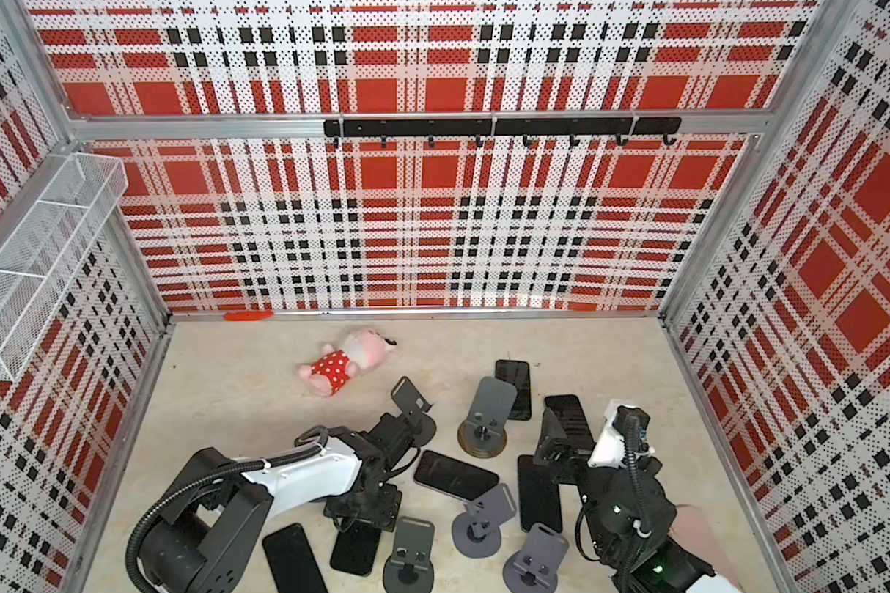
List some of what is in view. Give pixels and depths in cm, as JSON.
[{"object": "pink plush toy red dress", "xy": [358, 350], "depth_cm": 106.9}, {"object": "dark stand", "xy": [407, 576], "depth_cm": 85.9}]
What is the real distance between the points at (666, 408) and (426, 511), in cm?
52.7
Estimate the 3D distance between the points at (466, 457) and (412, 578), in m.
0.24
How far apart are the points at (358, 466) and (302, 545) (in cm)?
31.0
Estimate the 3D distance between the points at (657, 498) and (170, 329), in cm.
106.2
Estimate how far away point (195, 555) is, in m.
0.48
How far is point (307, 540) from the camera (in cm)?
89.4
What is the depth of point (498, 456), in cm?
100.1
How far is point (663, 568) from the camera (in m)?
0.60
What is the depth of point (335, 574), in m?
0.86
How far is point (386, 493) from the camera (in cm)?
84.5
